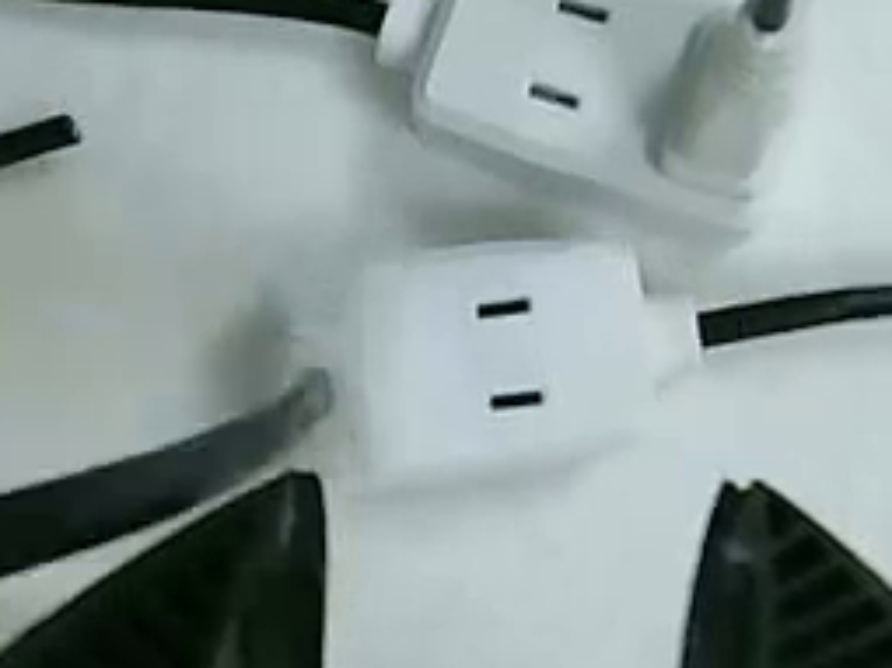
(1) For my lab report, what is the width of the white rectangular two-slot outlet socket at x=501, y=361, in cm?
Solution: My estimate is 3 cm.
(2) Tell me the distance from the viewpoint to the white rectangular two-slot outlet socket at x=501, y=361. (in cm)
Solution: Approximately 20 cm.
(3) How long would the white rectangular two-slot outlet socket at x=501, y=361 be if I held it up to a ruler, in cm?
Solution: Best guess, 5 cm.
